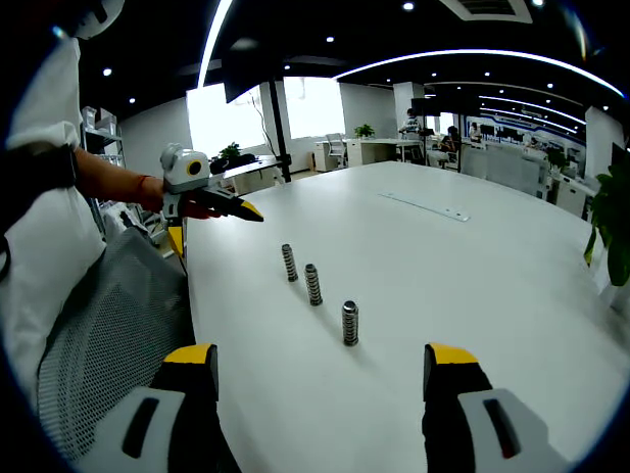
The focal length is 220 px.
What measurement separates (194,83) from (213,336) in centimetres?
512.1

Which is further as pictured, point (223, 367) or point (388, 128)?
point (388, 128)

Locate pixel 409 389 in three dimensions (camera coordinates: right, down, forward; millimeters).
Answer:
(87, 141, 148)

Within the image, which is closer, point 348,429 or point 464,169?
point 348,429

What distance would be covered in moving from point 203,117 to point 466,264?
16.156 feet

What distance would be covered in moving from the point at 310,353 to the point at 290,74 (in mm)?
5794

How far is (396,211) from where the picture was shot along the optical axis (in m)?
0.517

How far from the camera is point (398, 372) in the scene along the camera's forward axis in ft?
0.553

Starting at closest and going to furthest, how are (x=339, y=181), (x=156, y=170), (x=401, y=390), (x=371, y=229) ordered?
(x=401, y=390) → (x=371, y=229) → (x=339, y=181) → (x=156, y=170)

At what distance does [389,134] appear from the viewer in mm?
5986

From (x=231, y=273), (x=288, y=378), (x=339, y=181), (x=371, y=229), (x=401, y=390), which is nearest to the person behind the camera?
(x=401, y=390)

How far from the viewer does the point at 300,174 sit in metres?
5.052

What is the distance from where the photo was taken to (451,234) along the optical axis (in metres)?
0.383

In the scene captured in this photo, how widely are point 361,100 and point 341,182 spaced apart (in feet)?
19.174

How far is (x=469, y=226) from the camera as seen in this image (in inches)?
15.94

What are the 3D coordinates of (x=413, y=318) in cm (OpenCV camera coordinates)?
(11.7, 9.7, 22.7)

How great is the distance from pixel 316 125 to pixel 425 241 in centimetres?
539.5

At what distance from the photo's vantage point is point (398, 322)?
22.5cm

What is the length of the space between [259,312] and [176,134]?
15.779 ft

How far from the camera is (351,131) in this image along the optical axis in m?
5.427

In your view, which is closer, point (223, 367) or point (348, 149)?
point (223, 367)

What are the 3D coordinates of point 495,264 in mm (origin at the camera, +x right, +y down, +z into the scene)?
(312, 43, 275)

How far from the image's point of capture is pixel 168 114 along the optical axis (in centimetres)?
322.1
